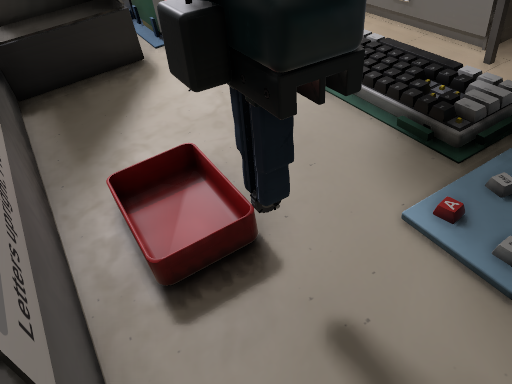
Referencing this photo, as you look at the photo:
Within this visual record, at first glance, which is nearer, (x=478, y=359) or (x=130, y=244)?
(x=478, y=359)

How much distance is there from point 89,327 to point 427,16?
2729mm

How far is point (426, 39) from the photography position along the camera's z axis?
8.199 ft

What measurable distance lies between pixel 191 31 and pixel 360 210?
0.23 m

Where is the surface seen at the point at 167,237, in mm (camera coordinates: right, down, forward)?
(-75, 39, 352)

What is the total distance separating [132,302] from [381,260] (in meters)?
0.19

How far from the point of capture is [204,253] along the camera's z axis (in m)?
0.32

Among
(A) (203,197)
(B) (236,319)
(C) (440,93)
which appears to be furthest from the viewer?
(C) (440,93)

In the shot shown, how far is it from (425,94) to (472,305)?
9.69 inches

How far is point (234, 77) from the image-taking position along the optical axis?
0.20 m

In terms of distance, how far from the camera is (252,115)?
227 millimetres

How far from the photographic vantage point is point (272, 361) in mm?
263

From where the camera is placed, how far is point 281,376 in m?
0.26

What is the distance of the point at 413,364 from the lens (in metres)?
0.25

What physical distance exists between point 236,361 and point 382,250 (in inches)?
5.37

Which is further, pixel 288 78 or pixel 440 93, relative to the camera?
pixel 440 93

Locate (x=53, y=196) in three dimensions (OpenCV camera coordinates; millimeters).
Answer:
(-207, 5, 424)

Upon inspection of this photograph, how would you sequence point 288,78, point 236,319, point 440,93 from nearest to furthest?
point 288,78 → point 236,319 → point 440,93

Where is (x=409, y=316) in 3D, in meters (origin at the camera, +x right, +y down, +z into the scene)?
(0.101, 0.082, 0.273)

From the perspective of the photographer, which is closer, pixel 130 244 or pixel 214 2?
pixel 214 2

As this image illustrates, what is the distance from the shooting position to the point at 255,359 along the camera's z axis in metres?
0.27

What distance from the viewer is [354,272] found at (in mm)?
305

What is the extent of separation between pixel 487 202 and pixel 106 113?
0.45 meters
